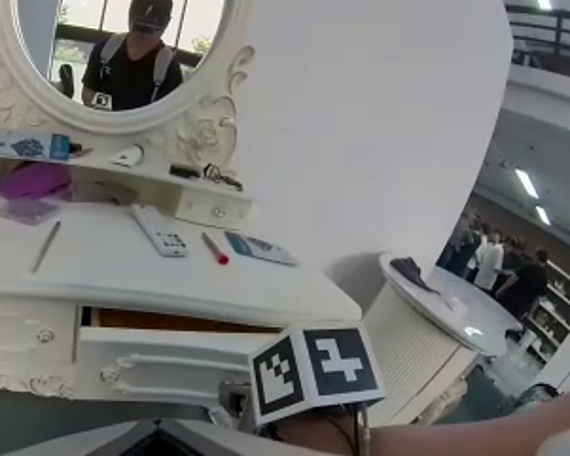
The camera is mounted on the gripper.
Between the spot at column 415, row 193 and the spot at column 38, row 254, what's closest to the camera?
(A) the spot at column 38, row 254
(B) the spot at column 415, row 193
A
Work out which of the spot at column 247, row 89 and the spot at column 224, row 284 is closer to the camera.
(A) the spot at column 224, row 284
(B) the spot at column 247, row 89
A
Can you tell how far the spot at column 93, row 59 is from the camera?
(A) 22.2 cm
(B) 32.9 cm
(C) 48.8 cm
C
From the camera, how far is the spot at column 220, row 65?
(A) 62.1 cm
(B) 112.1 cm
A
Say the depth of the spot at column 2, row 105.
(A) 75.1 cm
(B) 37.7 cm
B
